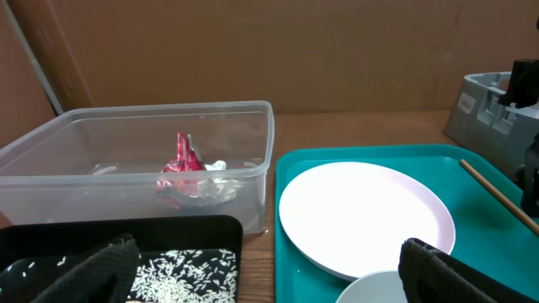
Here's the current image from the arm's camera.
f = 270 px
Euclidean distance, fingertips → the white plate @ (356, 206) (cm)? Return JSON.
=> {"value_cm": 26.8}
